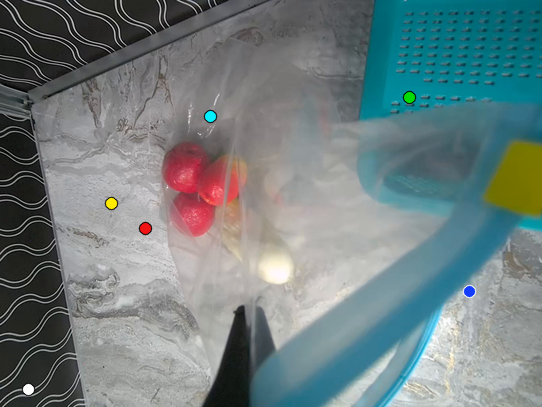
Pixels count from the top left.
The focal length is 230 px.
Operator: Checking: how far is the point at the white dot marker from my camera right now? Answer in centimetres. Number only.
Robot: 34.8
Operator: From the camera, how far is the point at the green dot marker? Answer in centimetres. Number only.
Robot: 28.0
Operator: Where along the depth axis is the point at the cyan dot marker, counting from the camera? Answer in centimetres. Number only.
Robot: 31.5
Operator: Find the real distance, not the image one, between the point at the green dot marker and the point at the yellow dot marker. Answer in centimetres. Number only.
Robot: 44.3
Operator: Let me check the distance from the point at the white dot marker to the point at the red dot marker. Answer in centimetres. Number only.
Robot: 31.0
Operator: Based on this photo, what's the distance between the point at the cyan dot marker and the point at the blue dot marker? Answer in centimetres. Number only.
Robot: 38.0
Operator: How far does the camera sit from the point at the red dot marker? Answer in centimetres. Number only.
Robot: 34.0
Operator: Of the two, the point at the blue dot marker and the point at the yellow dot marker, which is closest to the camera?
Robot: point at the blue dot marker
